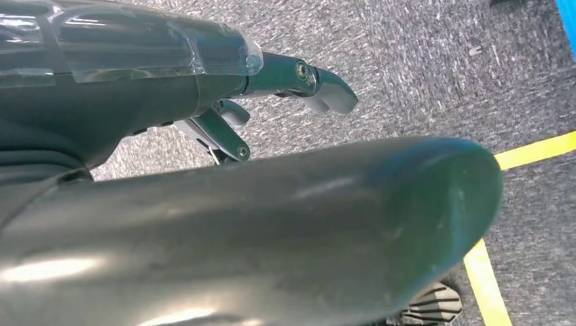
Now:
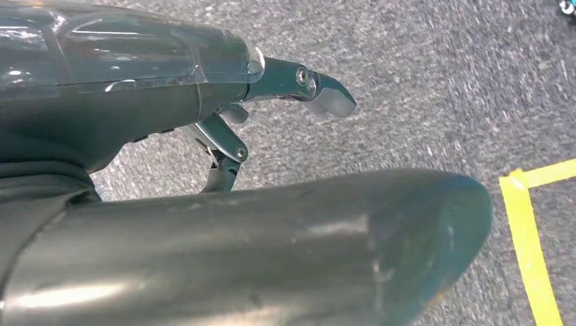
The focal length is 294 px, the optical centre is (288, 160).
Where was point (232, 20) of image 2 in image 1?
out of view
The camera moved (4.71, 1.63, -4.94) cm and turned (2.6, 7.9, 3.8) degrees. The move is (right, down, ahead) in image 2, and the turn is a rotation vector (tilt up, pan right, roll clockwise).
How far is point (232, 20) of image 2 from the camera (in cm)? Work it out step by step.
Match in image 1: out of view, so can't triangulate
Depth by eye ~ 50.1 cm
